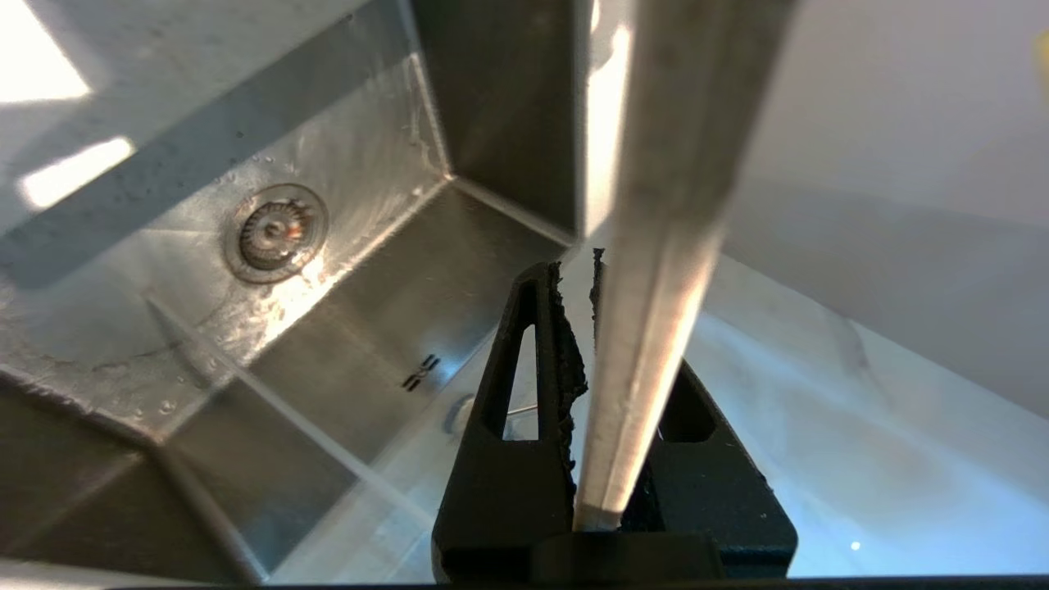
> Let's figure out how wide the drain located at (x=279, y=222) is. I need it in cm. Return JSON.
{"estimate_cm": 11.3}
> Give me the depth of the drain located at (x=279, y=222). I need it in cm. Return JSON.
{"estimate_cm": 54.9}
